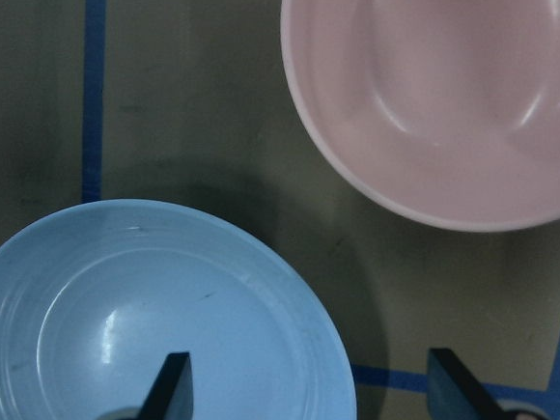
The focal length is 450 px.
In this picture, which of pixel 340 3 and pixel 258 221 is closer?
pixel 340 3

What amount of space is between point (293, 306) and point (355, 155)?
8.3 cm

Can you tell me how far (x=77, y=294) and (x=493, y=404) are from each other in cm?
19.4

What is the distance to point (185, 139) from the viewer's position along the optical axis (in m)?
0.213

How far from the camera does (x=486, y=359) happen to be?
219mm

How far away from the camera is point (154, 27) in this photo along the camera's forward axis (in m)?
0.205

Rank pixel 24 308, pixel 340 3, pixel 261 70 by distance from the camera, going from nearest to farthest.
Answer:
pixel 340 3, pixel 261 70, pixel 24 308

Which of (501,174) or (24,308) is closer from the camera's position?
(501,174)

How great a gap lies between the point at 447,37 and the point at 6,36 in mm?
205

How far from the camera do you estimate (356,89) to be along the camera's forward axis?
18.5 centimetres

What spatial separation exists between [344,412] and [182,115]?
0.522ft

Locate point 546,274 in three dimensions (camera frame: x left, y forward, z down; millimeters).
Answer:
(-124, 209, 30)

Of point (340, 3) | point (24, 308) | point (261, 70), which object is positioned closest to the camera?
point (340, 3)

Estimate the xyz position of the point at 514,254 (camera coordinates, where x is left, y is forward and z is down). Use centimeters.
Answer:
(-10.9, 20.9, 2.1)

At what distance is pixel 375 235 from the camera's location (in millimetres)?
213

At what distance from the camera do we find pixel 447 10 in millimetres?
184

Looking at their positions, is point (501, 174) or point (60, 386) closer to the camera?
point (501, 174)

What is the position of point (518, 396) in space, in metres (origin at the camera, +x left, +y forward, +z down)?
(-0.118, 0.221, 0.092)

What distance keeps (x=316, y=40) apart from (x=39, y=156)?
151 millimetres

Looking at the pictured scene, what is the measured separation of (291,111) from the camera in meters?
0.206

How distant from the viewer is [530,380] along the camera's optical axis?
0.219 meters

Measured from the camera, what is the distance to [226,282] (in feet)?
0.718

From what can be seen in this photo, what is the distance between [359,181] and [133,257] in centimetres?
12.4
